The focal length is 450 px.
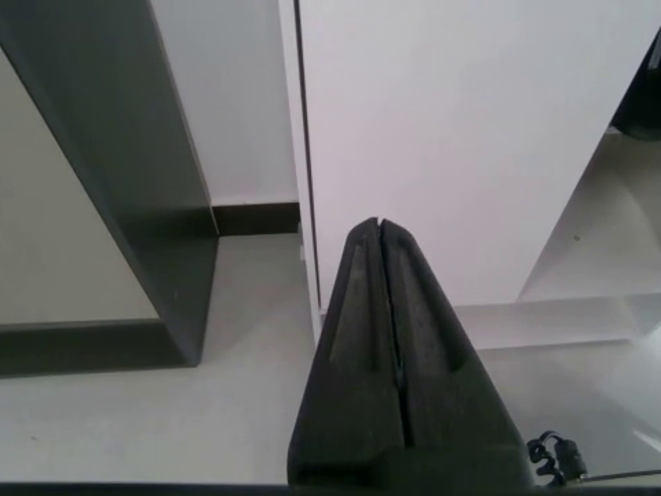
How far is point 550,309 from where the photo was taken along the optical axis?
0.660 m

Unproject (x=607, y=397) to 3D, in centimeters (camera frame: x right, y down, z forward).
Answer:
(38.4, 20.7, 60.9)

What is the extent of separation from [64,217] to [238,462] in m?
0.357

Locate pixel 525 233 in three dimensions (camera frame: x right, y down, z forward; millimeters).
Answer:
(197, -14, 452)

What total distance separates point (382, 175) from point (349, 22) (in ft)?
0.433

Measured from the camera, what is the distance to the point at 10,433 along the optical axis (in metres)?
0.599

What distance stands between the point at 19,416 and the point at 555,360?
29.46 inches

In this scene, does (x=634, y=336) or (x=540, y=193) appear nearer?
(x=540, y=193)

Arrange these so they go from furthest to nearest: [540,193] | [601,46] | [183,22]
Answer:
[183,22] > [540,193] > [601,46]

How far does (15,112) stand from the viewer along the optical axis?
33.8 centimetres

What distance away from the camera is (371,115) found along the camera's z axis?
0.347m

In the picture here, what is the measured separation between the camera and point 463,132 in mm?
361

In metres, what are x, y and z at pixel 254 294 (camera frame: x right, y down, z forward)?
(-0.122, 0.074, 0.728)

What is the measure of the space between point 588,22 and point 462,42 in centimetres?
8.6

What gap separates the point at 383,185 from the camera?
1.313 ft

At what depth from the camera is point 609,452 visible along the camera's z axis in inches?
22.24

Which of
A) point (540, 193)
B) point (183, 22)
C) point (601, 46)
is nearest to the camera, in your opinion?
point (601, 46)

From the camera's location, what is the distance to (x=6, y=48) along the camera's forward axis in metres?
0.304

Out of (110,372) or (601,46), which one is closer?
(601,46)

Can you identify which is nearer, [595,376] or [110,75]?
[110,75]

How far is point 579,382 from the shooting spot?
2.042 feet

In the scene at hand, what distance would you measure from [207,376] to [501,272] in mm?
422

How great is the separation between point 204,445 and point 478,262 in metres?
0.414
